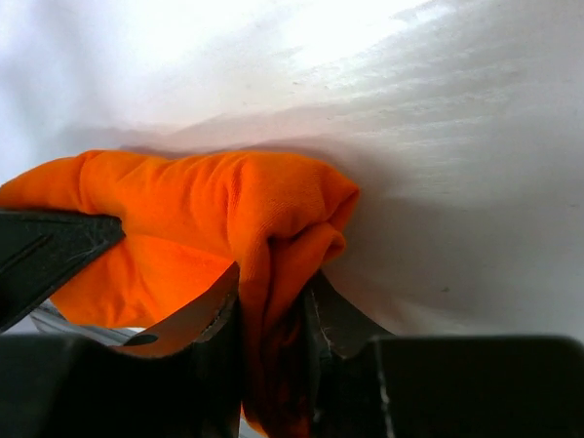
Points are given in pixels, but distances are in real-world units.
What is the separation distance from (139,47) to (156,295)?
0.371 feet

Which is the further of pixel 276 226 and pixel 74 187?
pixel 74 187

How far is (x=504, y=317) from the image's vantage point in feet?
0.395

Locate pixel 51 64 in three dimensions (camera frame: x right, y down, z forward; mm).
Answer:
(-140, -89, 220)

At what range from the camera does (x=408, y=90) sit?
0.107 m

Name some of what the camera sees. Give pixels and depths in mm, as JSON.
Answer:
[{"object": "t-shirt", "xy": [211, 205], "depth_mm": 137}]

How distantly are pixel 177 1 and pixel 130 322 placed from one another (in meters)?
0.154

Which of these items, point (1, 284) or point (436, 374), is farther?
point (1, 284)

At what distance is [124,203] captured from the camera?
0.173 metres

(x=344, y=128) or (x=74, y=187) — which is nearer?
(x=344, y=128)

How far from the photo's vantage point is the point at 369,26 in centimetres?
10.6

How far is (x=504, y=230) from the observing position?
0.108m

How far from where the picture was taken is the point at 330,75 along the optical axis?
0.392ft

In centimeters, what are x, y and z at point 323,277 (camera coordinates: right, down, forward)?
(1.0, 1.8, 12.0)

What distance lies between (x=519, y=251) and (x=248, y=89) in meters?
0.104

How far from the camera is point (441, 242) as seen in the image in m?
0.122

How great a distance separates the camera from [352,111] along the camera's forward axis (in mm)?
120

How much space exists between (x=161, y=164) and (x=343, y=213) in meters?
0.086
